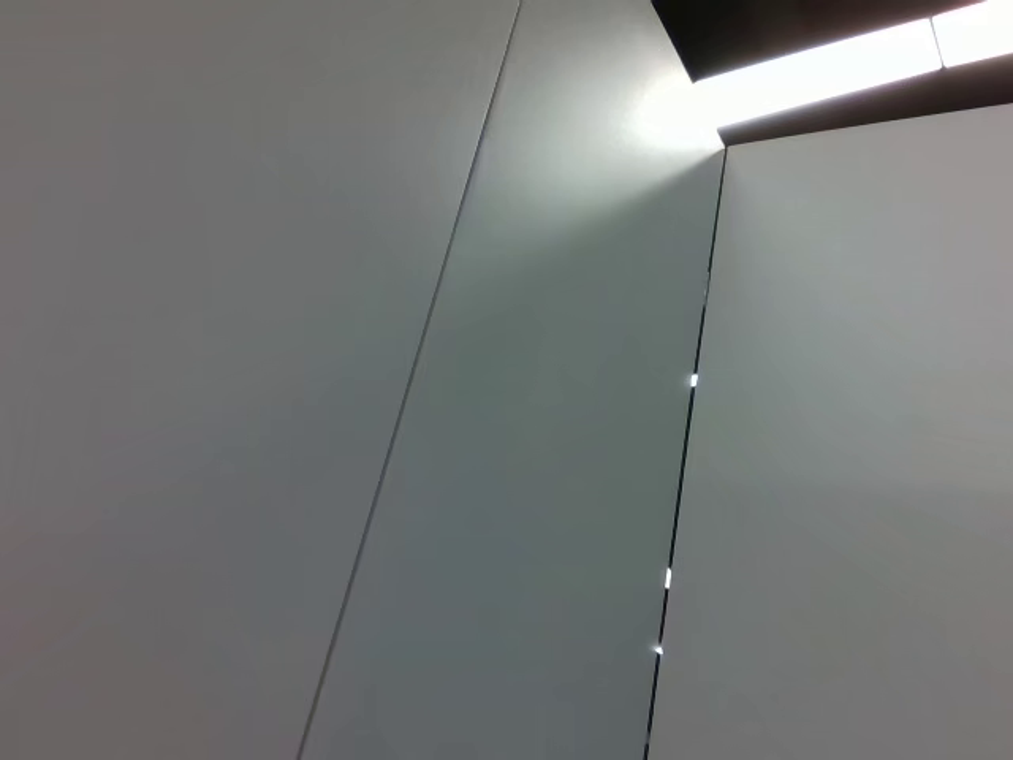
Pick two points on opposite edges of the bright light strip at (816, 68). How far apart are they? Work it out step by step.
Actual size: about 15.0 cm
Endpoints: (812, 50), (825, 99)
Size in the image = sqrt((825 - 812)^2 + (99 - 50)^2) = 51 px
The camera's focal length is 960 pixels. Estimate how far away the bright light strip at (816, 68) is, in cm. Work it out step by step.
Depth = focal length * actual size / size in the image = 960 * 15.0 / 51 = 282.4 cm
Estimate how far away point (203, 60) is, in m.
0.483
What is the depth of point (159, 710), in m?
0.422
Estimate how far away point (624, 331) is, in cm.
89.1
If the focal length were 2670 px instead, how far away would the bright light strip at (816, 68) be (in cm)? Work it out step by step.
Depth = focal length * actual size / size in the image = 2670 * 15.0 / 51 = 785.3 cm
